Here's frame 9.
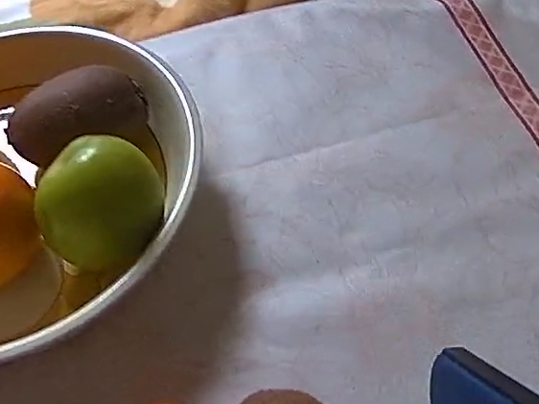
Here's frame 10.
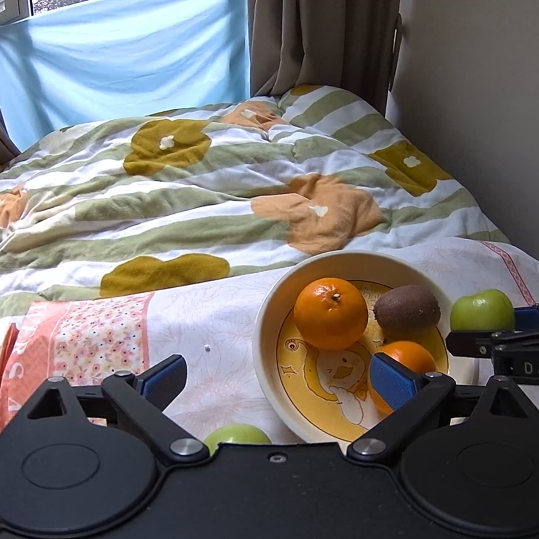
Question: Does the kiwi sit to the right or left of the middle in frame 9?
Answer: left

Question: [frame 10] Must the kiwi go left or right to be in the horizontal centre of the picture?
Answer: left

